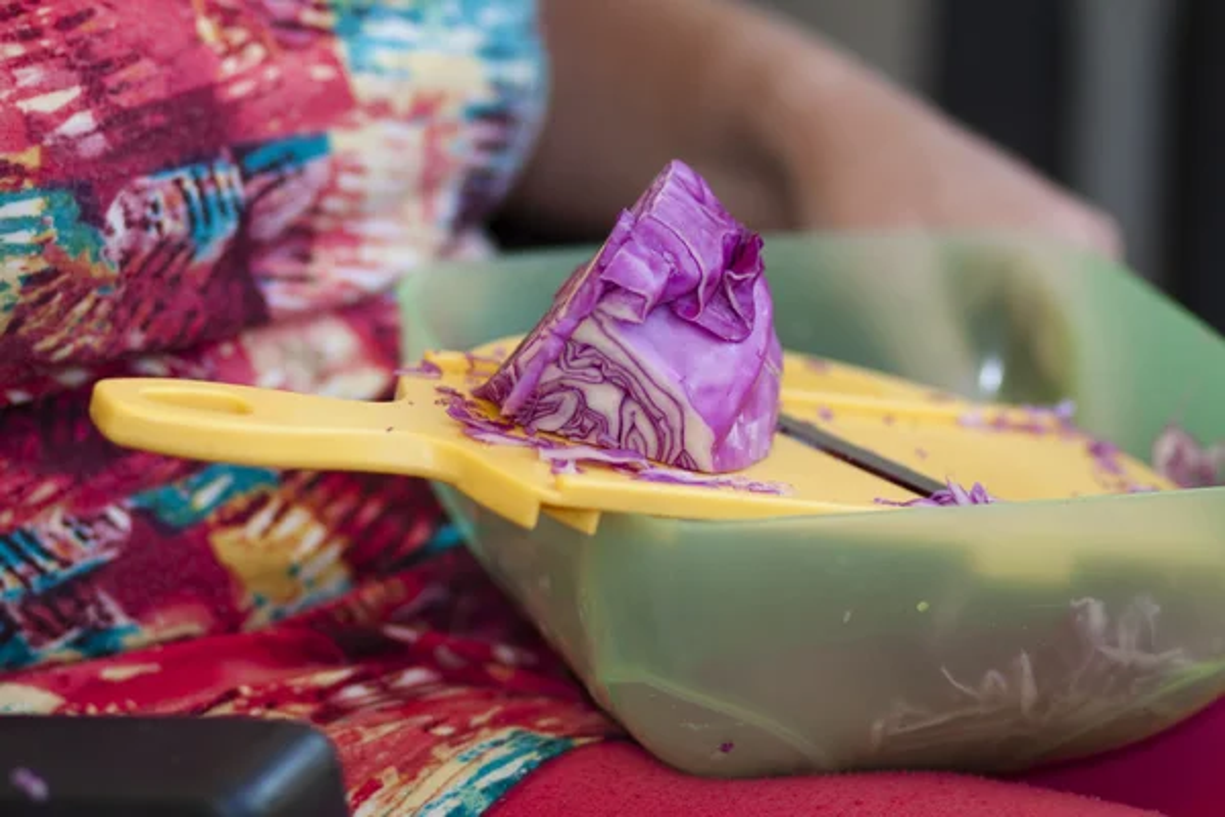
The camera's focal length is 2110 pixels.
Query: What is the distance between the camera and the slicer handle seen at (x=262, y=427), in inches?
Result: 22.9in
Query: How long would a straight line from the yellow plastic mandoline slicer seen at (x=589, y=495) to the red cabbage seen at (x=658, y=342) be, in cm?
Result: 5.6cm
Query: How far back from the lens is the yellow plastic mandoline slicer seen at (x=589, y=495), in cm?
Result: 59.5cm
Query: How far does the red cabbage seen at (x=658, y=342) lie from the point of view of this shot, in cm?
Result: 62.3cm
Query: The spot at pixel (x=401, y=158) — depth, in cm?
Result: 80.0cm
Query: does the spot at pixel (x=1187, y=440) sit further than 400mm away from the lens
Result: Yes
